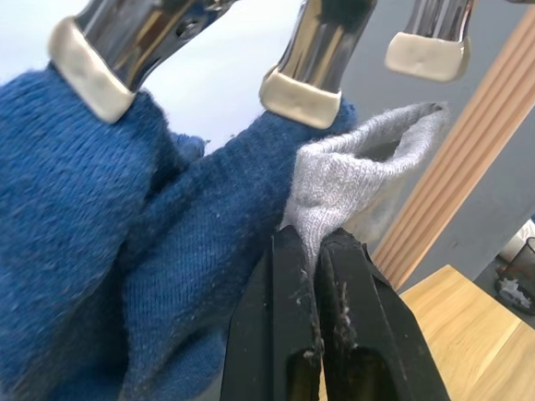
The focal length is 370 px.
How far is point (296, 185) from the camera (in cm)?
8.6
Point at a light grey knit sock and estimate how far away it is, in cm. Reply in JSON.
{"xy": [346, 186], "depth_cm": 8.2}
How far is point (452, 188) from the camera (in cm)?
32.1
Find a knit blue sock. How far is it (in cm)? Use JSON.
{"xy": [210, 223], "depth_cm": 8.8}
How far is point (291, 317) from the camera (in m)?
0.063
